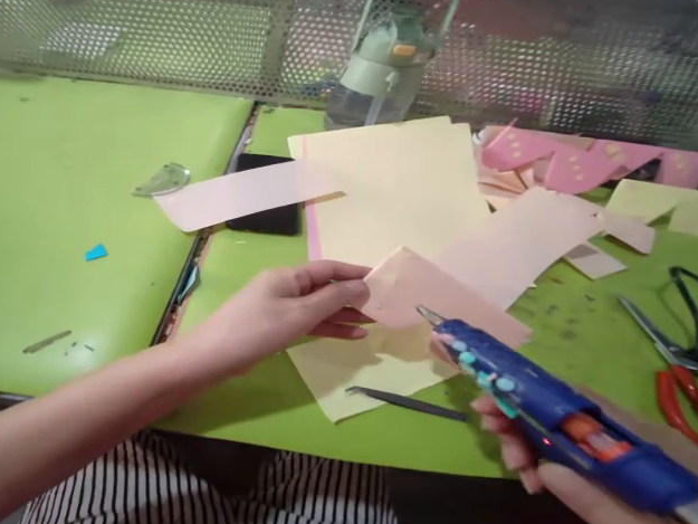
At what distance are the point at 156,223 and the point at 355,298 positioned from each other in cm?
22.1

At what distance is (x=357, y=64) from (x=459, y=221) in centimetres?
27.9

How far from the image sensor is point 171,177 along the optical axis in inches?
14.46

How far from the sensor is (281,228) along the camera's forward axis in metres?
0.366

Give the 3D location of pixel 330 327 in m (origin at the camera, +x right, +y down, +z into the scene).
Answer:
(-0.015, 0.060, 0.256)

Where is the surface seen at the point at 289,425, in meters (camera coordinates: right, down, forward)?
(-0.043, 0.150, 0.249)

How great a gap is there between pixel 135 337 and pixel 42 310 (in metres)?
0.083

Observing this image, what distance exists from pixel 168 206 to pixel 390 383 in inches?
11.62

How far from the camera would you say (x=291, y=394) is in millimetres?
262

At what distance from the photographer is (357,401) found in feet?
0.902

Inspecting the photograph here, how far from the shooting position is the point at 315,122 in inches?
20.90

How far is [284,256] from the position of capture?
13.49 inches

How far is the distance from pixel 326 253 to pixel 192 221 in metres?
0.142

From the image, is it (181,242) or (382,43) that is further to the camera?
(382,43)

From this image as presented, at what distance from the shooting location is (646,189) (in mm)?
540

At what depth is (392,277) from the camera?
257mm

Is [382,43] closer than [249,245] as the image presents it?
No

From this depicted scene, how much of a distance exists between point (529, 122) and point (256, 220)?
528mm

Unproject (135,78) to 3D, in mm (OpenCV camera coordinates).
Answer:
(-330, -387, 476)

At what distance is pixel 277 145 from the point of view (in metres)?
0.469
